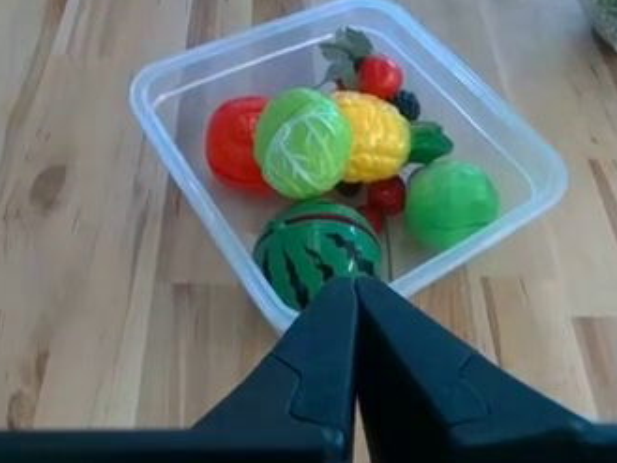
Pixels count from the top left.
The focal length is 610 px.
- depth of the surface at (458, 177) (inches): 13
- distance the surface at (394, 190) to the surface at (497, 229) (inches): 3
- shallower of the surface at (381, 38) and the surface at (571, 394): surface at (571, 394)
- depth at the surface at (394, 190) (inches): 14
